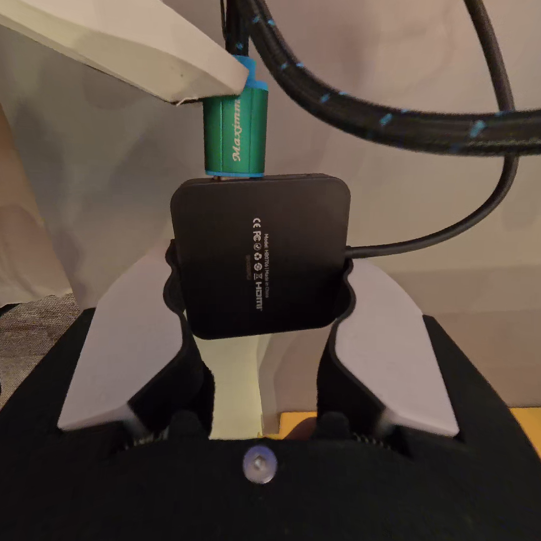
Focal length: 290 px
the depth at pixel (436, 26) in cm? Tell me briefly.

Approximately 16.1 cm.

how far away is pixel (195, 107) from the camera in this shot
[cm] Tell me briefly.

Depth: 17.8 cm.

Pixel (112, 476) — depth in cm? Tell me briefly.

Depth: 4.7 cm.

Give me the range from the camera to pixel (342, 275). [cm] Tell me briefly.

It's about 11.3 cm away.

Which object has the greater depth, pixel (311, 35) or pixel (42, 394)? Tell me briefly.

Pixel (311, 35) sits farther back.

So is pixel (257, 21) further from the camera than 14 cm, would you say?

No

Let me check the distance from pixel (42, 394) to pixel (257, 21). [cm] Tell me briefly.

Roughly 9.9 cm in a straight line.

